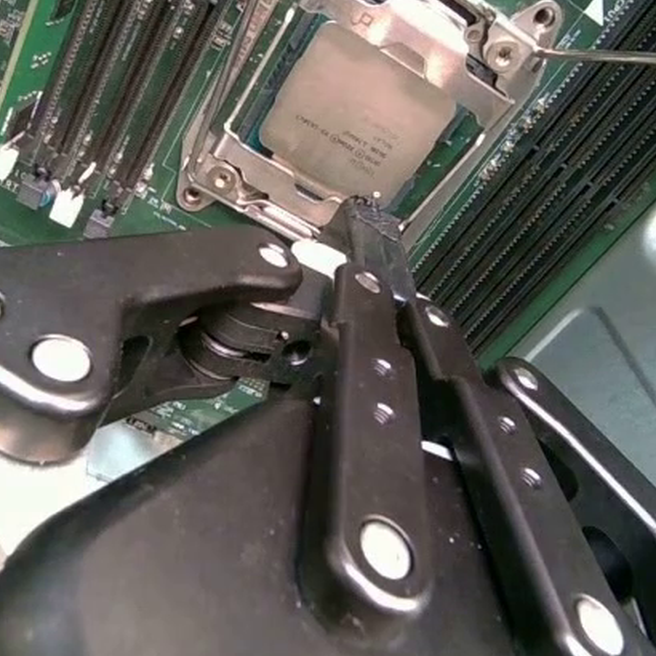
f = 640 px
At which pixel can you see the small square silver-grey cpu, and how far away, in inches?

(354, 108), 6.6 inches

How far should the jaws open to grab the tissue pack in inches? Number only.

Can't see any tissue pack.

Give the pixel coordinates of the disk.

Can't see any disk.

